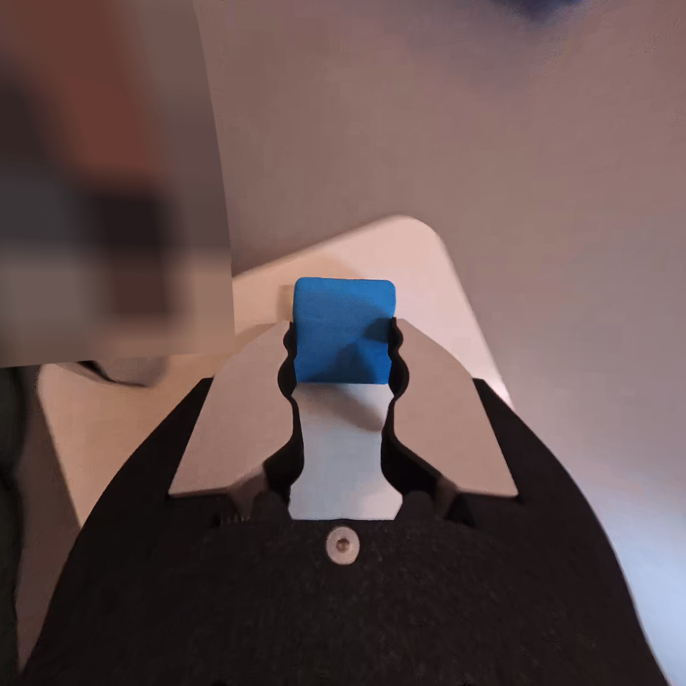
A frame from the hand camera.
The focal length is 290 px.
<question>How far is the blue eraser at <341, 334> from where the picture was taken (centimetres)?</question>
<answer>13.8 cm.</answer>
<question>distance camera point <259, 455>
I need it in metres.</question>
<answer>0.069 m.</answer>
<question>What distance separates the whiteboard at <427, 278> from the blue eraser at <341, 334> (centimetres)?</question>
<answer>6.2 cm.</answer>
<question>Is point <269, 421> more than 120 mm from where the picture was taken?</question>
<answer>No.</answer>
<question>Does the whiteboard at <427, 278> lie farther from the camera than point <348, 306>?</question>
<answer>Yes.</answer>
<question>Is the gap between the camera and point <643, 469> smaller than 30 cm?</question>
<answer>Yes.</answer>
